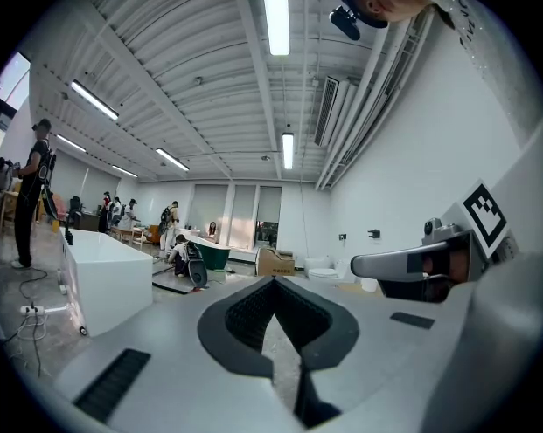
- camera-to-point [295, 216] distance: 13.9 feet
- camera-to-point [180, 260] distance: 6.8 feet
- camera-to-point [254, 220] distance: 14.6 feet
